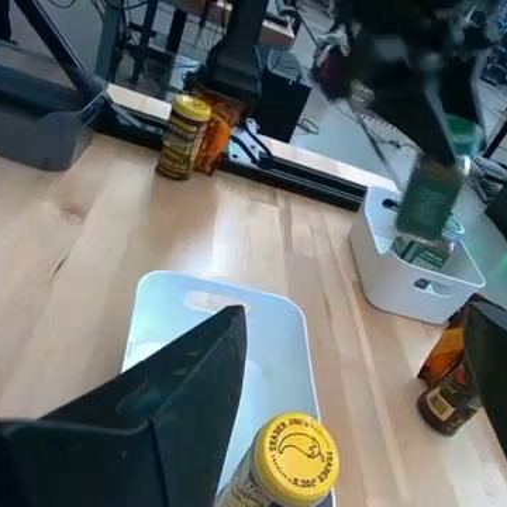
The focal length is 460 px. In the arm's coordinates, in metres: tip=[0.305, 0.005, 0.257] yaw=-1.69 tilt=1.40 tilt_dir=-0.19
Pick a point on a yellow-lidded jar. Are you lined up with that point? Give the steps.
Yellow-lidded jar: pixel (286, 472)
Going straight down, the gripper lands: below the picture
Error right in the picture ≈ 0.039 m
Error up in the picture ≈ 0.061 m
Picture right, in the arm's axes = (cos(yaw), sin(yaw)) = (cos(-1.69), sin(-1.69)) = (-0.119, -0.993)
Picture up, in the arm's axes = (-sin(yaw), cos(yaw)) = (0.993, -0.119)
Move = error right × picture right + error up × picture up = 0.039 × (-0.119, -0.993) + 0.061 × (0.993, -0.119) = (0.056, -0.046) m
Goal = tip + move = (0.305, 0.005) + (0.056, -0.046) = (0.361, -0.041) m
Length of the move = √(0.056² + (-0.046)²) = 0.072 m
Lined up (within 0.02 m)? 0.072 ≥ 0.02, so no
